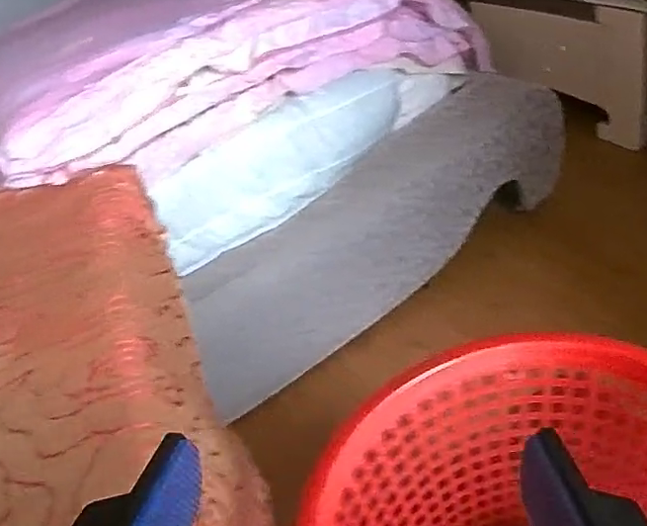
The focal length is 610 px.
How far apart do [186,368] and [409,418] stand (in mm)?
132

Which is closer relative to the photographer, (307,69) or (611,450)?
(611,450)

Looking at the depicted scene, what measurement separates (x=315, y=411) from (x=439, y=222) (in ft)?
1.366

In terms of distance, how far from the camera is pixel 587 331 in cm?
102.1

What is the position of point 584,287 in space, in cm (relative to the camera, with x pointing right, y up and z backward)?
(50.7, -4.4, -111.1)

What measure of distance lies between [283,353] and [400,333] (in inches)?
9.05

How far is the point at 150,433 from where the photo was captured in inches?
9.40

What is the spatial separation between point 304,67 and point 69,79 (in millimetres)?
391

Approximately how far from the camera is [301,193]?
3.359 ft

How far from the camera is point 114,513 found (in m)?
0.088

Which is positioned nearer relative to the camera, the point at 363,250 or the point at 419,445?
the point at 419,445

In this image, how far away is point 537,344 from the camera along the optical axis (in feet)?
0.964

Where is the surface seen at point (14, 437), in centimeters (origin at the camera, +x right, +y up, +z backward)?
(-14.5, -7.9, -24.9)

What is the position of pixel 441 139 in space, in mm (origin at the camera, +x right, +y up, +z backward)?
(216, 230, -1104)

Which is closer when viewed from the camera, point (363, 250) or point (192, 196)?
point (192, 196)

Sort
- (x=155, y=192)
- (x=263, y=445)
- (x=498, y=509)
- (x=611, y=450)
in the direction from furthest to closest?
(x=263, y=445) > (x=155, y=192) > (x=498, y=509) > (x=611, y=450)

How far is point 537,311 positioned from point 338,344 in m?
0.377

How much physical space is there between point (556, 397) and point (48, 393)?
0.854ft

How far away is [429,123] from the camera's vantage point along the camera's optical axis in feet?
3.733

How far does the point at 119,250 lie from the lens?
14.69 inches

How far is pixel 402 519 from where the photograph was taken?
0.309 meters

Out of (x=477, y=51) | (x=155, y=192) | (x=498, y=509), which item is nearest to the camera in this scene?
(x=498, y=509)

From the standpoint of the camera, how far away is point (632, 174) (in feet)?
4.536
